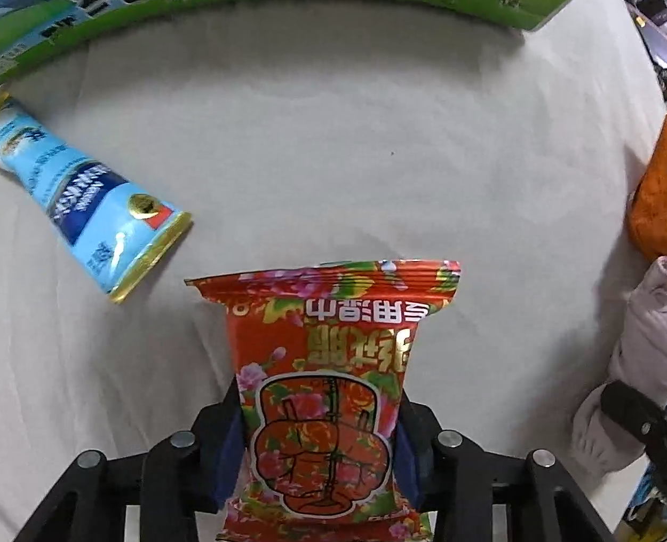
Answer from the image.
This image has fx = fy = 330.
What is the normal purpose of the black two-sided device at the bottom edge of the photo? Gripping and holding objects
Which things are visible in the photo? A patterned red packet, a light blue packet, part of a green package, an orange-brown object, a pale fabric-like item, black gripper parts and a whitish cloth surface are visible.
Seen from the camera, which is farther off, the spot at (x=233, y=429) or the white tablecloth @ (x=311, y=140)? The white tablecloth @ (x=311, y=140).
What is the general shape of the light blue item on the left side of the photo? A long, narrow tube or stick
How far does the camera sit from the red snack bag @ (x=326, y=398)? 0.081 metres.
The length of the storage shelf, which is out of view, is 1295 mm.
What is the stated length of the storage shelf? 1295 mm
